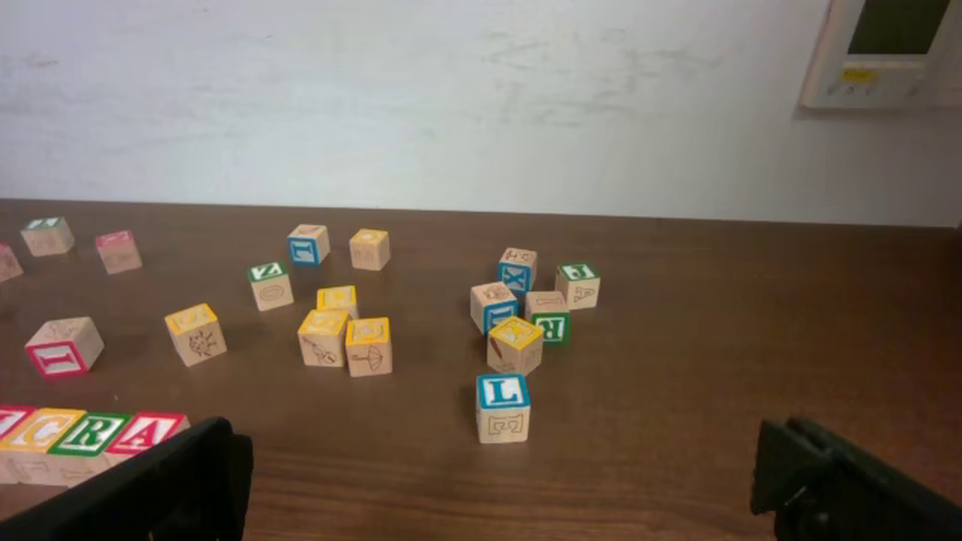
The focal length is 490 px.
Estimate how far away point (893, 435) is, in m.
0.315
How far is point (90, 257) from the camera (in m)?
0.510
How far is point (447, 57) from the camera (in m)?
0.538
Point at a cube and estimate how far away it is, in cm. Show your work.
Location: (502, 400)
Opposite edges: (503, 374), (503, 442)
Size in the image = 442 - 374 = 68 px
True size ≈ 4.1 cm
Distance from the camera = focal length · true size / size in the image = 490 · 4.1 / 68 = 29.5 cm
